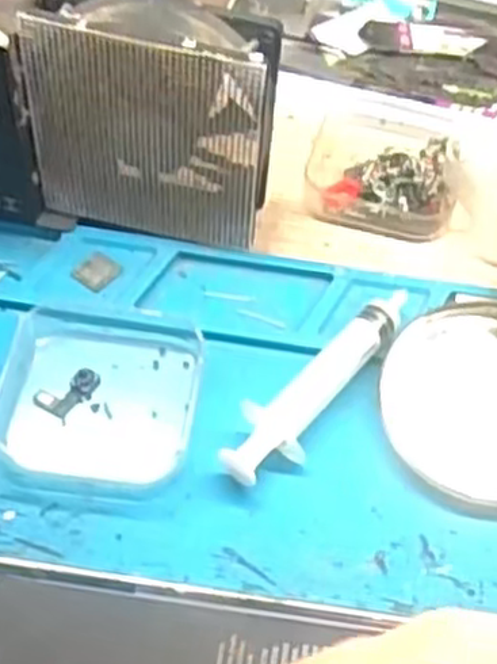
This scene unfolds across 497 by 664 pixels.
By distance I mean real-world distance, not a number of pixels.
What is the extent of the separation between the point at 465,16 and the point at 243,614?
318 millimetres

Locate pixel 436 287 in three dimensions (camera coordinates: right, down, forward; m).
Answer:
(0.070, -0.016, 0.342)

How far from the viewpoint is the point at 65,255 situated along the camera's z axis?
34.4 cm

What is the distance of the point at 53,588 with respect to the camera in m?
0.27

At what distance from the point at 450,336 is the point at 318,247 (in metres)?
0.07

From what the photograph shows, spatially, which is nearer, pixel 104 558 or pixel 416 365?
pixel 104 558

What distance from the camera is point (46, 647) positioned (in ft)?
0.84

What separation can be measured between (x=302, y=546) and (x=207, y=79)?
15.0cm

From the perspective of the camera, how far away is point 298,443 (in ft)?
0.97

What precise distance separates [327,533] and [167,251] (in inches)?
4.97

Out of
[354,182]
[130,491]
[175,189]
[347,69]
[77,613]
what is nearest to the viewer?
[77,613]

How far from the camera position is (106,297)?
33.4 centimetres

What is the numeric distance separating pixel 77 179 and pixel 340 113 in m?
0.13

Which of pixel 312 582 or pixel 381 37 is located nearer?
pixel 312 582

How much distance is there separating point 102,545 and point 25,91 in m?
0.15

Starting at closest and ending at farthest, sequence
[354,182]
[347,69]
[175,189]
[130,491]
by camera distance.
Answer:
[130,491] → [175,189] → [354,182] → [347,69]

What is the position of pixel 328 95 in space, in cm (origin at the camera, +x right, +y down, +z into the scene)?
(3.6, -10.6, 41.9)

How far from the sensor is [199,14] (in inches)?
11.94

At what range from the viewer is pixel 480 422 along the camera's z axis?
303mm

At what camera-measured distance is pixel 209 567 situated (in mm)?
274

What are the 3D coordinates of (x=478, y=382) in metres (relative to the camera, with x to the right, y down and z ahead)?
(0.078, 0.017, 0.311)

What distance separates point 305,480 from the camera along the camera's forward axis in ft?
0.97

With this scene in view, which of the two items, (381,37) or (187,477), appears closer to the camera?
(187,477)
